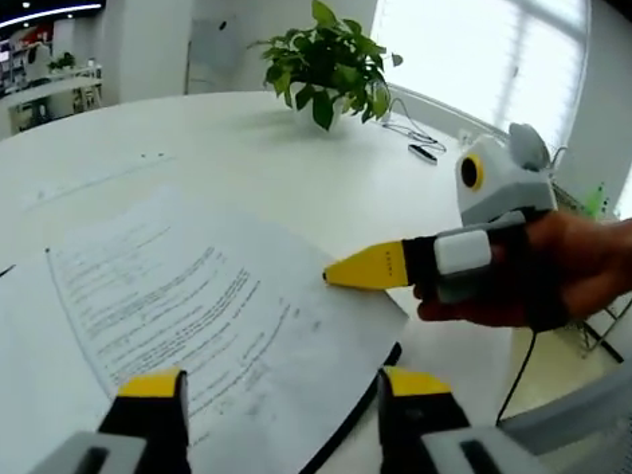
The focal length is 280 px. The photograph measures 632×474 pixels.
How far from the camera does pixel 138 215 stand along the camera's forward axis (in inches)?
11.02

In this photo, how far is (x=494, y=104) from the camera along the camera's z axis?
1684mm

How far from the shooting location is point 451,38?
1.62m

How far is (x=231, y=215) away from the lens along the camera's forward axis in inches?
12.68

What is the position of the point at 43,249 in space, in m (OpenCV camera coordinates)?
(-0.297, 0.012, 0.203)

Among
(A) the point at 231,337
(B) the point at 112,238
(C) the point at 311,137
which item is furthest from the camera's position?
(C) the point at 311,137

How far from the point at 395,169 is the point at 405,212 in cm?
21.3

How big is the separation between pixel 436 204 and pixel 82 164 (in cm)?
67.1

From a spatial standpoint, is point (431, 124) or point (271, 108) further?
point (431, 124)

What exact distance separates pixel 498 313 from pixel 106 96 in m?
3.22

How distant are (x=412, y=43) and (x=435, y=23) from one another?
28.5 cm

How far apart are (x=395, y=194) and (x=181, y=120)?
56.2 centimetres

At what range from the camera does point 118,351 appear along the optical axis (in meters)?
0.15

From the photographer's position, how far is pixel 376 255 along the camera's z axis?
16.0 centimetres

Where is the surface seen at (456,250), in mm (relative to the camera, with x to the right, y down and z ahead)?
(79, 7, 145)

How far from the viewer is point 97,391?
0.403ft

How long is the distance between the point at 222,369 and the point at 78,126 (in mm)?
788

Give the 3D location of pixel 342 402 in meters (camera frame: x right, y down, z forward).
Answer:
(0.021, 0.110, 0.166)

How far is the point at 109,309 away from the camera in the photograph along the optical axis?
175 millimetres

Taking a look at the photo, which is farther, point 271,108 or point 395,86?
point 395,86

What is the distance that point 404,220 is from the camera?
427 mm

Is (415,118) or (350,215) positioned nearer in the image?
(350,215)

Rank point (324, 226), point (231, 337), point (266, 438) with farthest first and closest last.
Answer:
point (324, 226) → point (231, 337) → point (266, 438)
